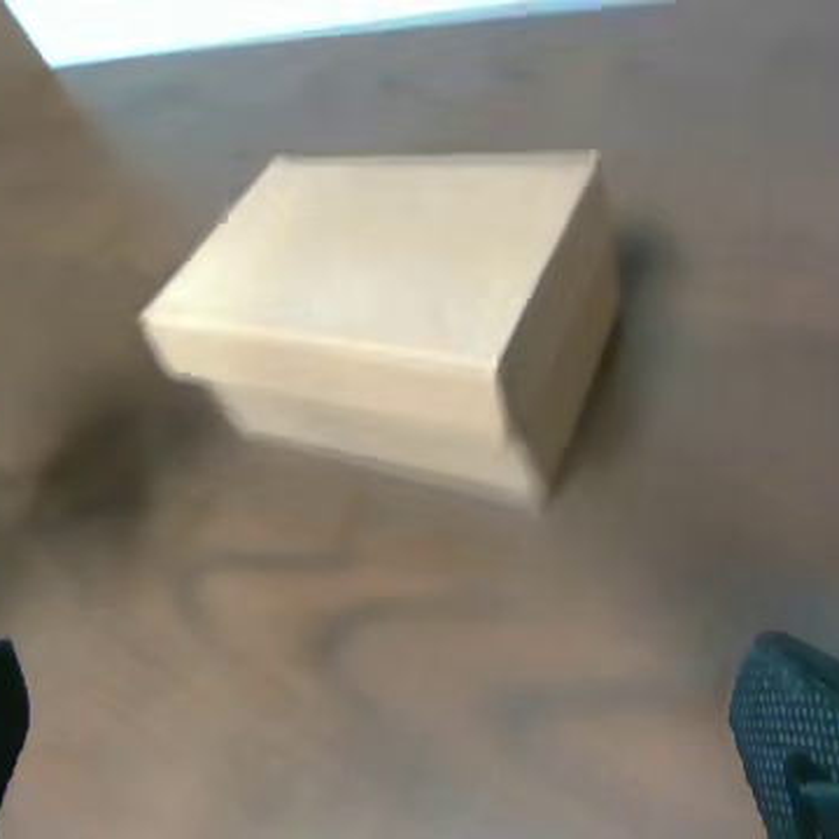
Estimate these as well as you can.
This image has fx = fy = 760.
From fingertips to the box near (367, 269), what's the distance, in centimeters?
approx. 27.1 centimetres
